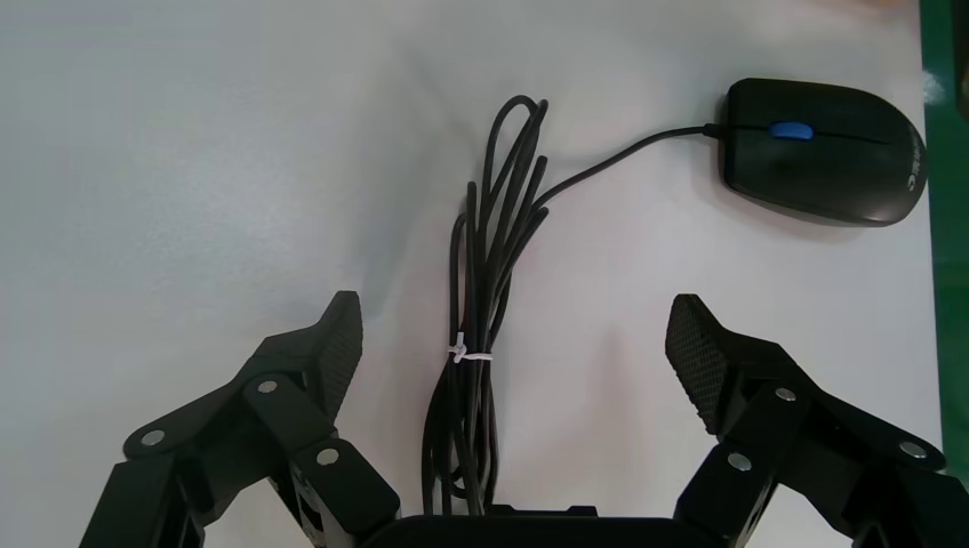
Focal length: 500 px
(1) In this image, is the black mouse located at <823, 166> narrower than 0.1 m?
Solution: Yes.
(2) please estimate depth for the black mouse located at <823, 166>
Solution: About 21.1 cm.
